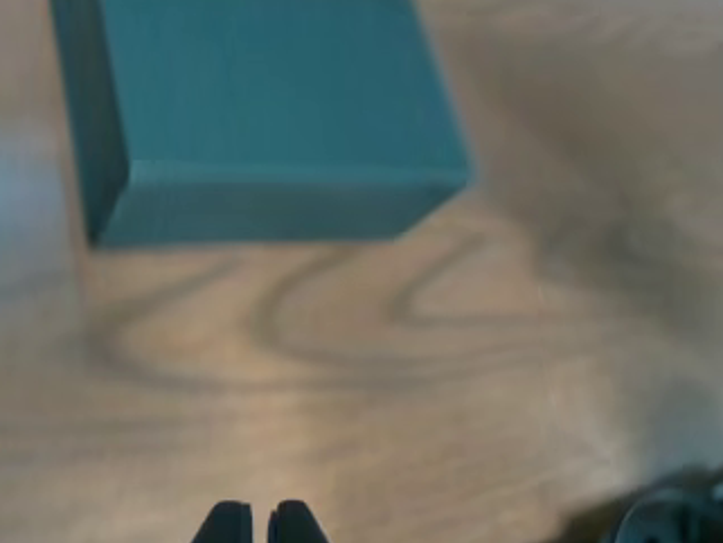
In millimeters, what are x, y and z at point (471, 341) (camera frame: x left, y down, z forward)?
(-69, 45, 486)

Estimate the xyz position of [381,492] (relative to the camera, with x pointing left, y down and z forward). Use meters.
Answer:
(-0.010, 0.122, 0.408)

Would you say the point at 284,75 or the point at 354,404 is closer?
the point at 284,75

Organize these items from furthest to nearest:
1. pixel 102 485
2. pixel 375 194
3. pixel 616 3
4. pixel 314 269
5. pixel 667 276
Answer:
pixel 616 3 > pixel 667 276 > pixel 314 269 > pixel 375 194 > pixel 102 485

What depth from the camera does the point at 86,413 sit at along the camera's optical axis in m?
0.335

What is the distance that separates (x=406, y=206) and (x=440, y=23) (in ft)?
0.788

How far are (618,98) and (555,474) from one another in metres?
0.372

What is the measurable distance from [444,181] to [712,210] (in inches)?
15.42

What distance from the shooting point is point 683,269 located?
0.644m

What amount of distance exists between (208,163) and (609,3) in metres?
0.570

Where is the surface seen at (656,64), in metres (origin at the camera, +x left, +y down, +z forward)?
(-0.282, -0.201, 0.758)

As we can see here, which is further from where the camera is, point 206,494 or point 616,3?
point 616,3

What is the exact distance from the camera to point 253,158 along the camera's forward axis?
34.5 centimetres

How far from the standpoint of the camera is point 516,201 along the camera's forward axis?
22.28 inches

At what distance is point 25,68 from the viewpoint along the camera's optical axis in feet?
1.269

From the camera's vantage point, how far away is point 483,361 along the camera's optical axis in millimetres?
485

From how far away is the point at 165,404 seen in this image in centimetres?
35.8

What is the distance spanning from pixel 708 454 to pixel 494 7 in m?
0.393

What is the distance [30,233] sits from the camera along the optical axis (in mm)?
352

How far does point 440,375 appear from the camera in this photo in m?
0.462

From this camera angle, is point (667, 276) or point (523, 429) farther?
point (667, 276)

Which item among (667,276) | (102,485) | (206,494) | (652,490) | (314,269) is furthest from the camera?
(667,276)

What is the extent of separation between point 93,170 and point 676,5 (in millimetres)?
708
